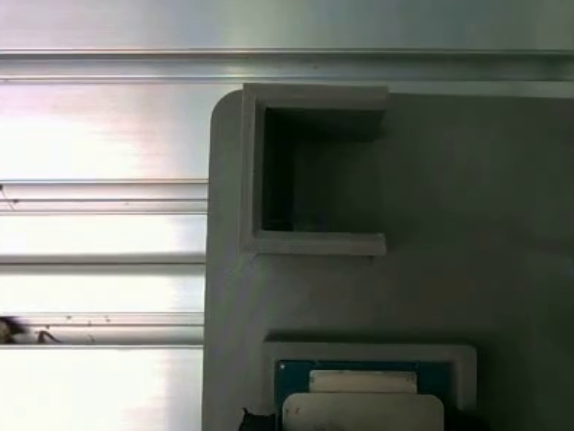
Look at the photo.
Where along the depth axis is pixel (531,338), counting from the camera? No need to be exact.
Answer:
about 161 millimetres
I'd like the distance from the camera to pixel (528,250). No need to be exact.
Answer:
about 162 millimetres
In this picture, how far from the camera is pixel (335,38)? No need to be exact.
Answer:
about 175 millimetres
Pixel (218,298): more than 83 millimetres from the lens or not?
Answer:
yep
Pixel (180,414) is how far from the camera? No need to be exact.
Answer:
about 172 millimetres
